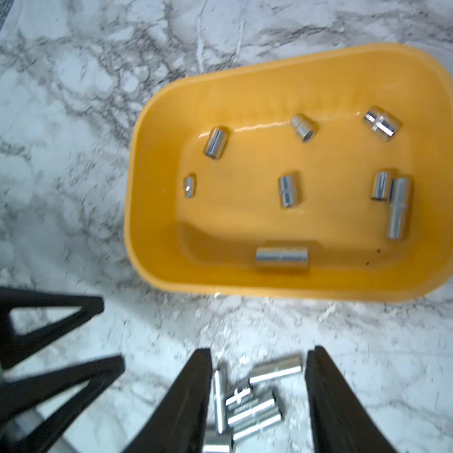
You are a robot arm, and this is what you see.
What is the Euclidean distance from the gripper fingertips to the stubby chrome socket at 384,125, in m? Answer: 0.204 metres.
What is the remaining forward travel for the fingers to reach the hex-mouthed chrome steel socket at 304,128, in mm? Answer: 185 millimetres.
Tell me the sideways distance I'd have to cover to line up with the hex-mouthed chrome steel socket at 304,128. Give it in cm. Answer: Right 3.9 centimetres.
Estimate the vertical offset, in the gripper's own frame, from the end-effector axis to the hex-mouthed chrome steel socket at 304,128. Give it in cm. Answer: Up 5.4 centimetres.
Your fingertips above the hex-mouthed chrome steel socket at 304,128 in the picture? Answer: No.
